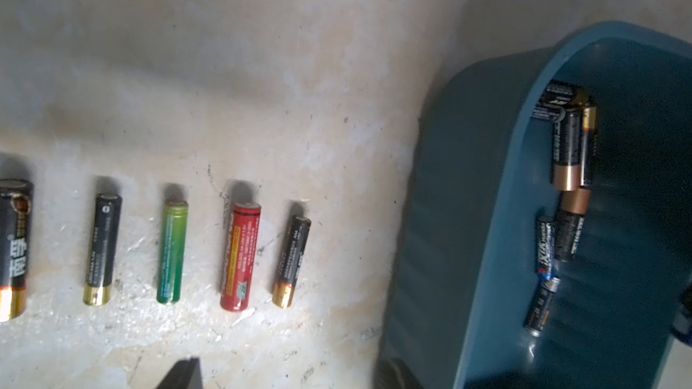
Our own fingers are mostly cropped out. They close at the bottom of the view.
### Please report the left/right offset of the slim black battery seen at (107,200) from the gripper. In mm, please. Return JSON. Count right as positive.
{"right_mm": -75}

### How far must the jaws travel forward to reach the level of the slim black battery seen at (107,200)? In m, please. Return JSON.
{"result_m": 0.058}

